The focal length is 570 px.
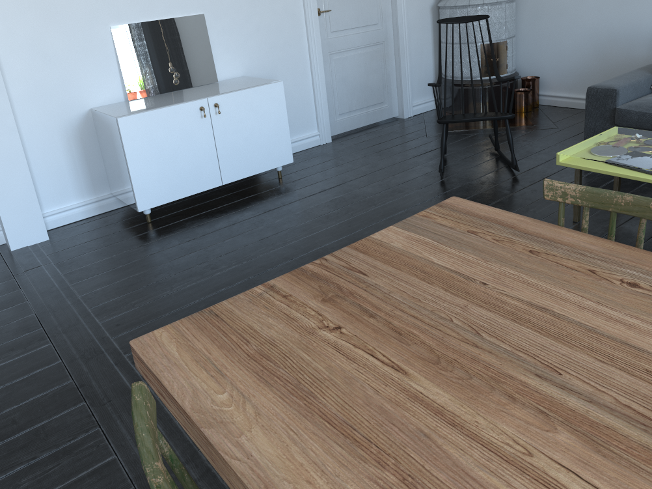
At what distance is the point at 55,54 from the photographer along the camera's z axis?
11.6 ft

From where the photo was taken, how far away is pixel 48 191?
3787 millimetres

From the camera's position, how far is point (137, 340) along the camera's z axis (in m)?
1.22

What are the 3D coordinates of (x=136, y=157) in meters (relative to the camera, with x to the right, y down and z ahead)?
(-1.17, -0.54, 3.51)

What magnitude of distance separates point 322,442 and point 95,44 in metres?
3.54

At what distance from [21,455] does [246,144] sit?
245 centimetres

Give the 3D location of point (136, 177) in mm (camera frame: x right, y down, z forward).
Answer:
(-1181, -418, 3551)

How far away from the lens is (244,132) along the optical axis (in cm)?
392

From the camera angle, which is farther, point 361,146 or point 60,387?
point 361,146

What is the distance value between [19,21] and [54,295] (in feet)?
5.68

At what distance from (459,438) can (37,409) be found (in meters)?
1.84

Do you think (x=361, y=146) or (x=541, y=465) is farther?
(x=361, y=146)

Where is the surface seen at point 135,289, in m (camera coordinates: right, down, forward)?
(-0.97, 0.23, 2.96)

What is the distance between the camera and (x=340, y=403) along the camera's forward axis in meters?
0.99

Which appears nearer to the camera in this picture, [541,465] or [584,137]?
[541,465]

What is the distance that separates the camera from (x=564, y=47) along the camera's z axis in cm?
511

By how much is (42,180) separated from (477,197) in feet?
9.26

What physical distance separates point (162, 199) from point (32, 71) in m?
1.13

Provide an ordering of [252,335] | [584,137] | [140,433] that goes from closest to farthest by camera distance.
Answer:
1. [140,433]
2. [252,335]
3. [584,137]

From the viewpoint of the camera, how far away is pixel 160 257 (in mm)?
3275

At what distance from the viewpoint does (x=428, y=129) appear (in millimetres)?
5124

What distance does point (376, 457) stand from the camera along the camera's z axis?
0.88 meters

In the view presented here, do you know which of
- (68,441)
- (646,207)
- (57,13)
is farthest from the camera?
(57,13)
